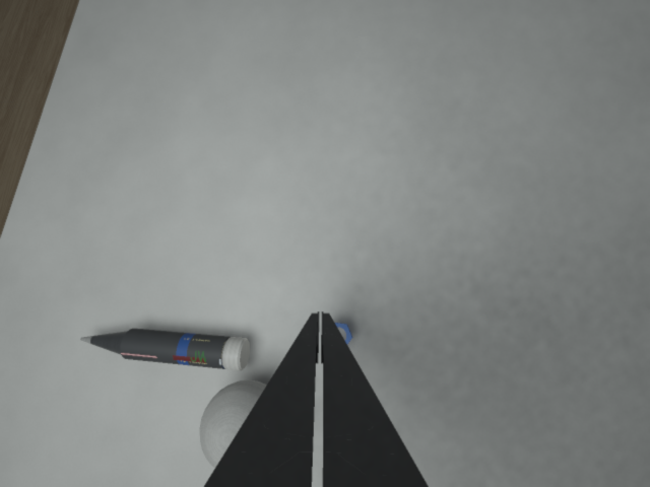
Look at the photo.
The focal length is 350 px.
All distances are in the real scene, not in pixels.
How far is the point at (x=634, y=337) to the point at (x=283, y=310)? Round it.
7in or so.

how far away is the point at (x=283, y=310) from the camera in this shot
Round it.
8in, roughly.

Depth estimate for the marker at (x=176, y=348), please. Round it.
It's roughly 7in from the lens.

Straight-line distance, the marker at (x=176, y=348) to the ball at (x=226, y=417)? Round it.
Roughly 2in.

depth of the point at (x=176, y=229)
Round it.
The point at (x=176, y=229) sits about 8in away.

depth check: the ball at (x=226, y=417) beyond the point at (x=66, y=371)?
no

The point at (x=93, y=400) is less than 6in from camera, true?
no

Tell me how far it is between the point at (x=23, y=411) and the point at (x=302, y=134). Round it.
They're about 9in apart.

